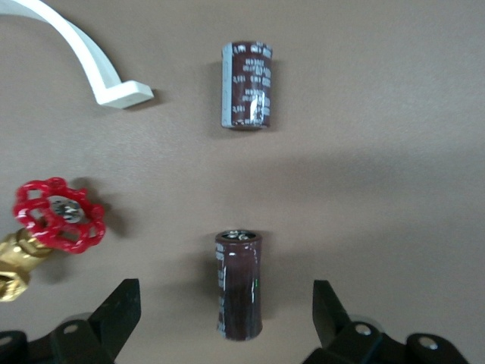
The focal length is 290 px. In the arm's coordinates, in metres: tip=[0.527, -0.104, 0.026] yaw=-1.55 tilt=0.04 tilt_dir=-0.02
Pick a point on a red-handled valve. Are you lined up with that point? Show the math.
Red-handled valve: pixel (60, 214)
Going straight down, the gripper lands at: (227, 290)
Gap right in the picture: about -0.091 m
Gap up in the picture: about 0.048 m
Picture right, in the arm's axes = (cos(yaw), sin(yaw)) = (cos(-1.55), sin(-1.55)) = (0.021, -1.000)
Picture up, in the arm's axes = (-sin(yaw), cos(yaw)) = (1.000, 0.021)
Move = gap right * picture right + gap up * picture up = -0.091 * (0.021, -1.000) + 0.048 * (1.000, 0.021) = (0.046, 0.092) m
Target = tip + move = (0.527, -0.104) + (0.046, 0.092) = (0.573, -0.012) m
Distance to move = sqrt(0.046^2 + 0.092^2) = 0.103 m
Lined up (within 0.02 m)? 0.103 >= 0.02, so no
